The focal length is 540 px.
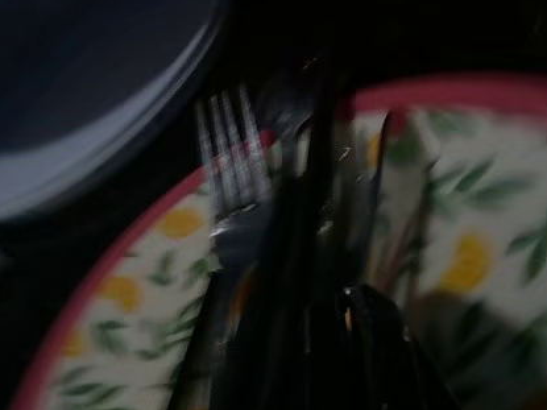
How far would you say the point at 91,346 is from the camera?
0.18 meters

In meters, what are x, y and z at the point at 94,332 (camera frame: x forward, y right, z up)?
(0.187, -0.062, -0.044)

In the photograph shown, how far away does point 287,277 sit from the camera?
0.406 ft

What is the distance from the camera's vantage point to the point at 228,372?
0.10 metres

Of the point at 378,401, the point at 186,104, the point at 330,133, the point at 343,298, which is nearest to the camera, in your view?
the point at 378,401

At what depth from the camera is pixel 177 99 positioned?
28.1cm

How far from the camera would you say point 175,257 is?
188 mm

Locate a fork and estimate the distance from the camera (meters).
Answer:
(233, 169), 0.173 meters

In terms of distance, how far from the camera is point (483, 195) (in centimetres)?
14.1

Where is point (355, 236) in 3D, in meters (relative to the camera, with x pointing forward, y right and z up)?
(0.139, 0.021, -0.008)

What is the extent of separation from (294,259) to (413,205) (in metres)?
0.04

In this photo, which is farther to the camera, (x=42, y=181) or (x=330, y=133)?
(x=42, y=181)

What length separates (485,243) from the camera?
132 mm

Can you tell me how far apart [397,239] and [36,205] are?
0.21 metres

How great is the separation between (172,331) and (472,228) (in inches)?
3.81

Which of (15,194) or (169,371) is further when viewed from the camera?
(15,194)

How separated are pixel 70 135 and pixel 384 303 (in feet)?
0.82

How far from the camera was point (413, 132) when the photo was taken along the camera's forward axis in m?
0.16
